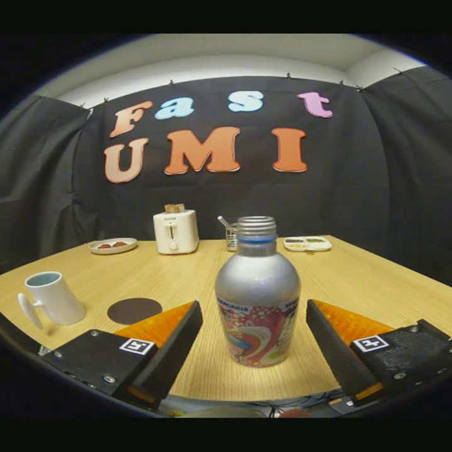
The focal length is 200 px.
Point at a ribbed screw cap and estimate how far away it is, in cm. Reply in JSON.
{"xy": [257, 227], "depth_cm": 14.9}
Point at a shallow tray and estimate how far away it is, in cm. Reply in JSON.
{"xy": [307, 243], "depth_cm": 71.4}
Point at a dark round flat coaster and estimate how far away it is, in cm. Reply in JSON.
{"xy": [134, 310], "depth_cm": 28.7}
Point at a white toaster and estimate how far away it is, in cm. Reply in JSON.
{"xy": [176, 231], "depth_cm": 68.0}
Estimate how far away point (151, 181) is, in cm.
97.4
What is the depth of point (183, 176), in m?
0.963
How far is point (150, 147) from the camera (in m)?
0.951
